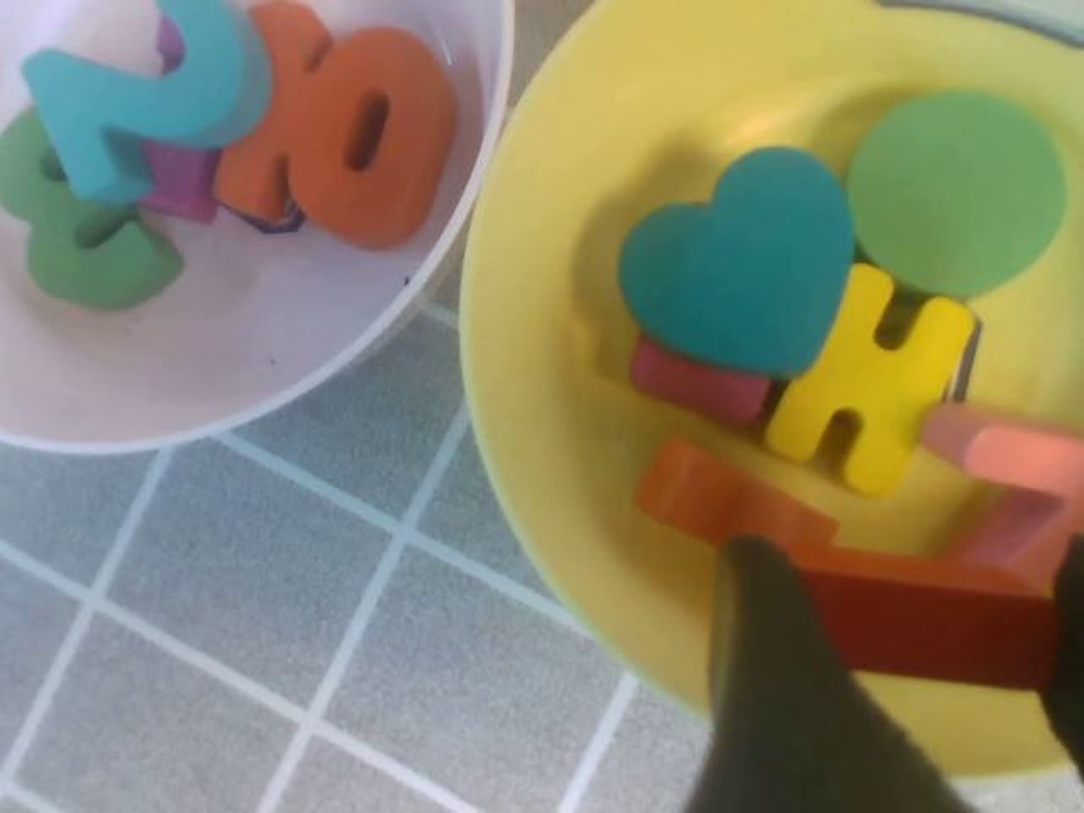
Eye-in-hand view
Confirm or deny: the teal heart is wider than 0.02m. Reply YES or NO.
YES.
Estimate the camera's range to the teal heart.
0.16m.
